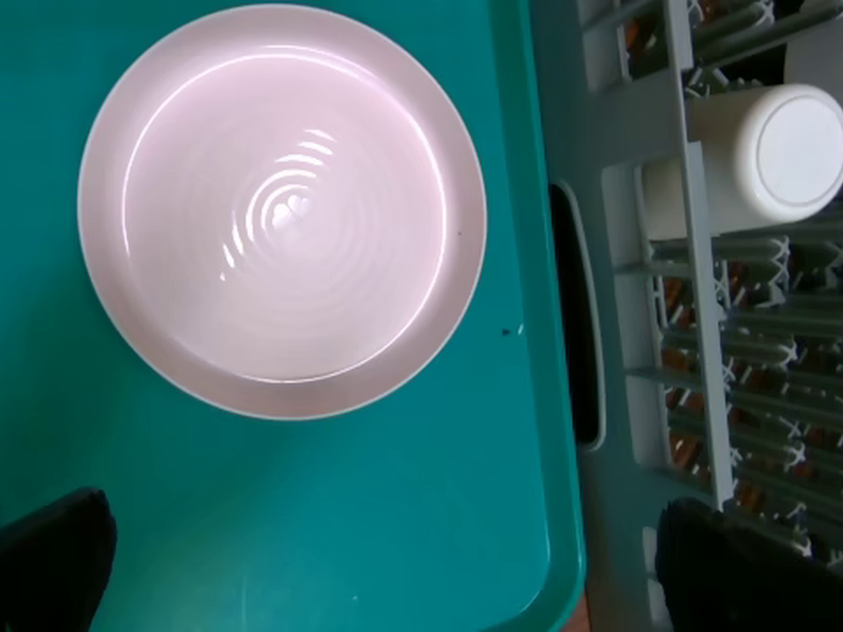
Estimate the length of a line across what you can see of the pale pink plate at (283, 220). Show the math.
Physical size: about 18.6 cm
Edges: (79, 212), (485, 212)
Size in pixels = 485 - 79 = 406 px
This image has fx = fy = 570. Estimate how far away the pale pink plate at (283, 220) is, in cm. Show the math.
Distance from the camera = focal length * physical size / size in pixels = 570 * 18.6 / 406 = 26.1 cm
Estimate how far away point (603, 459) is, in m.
0.314
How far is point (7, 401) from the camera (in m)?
0.246
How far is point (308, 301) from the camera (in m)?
0.283
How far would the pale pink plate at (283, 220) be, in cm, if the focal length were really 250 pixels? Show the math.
Distance from the camera = focal length * physical size / size in pixels = 250 * 18.6 / 406 = 11.5 cm
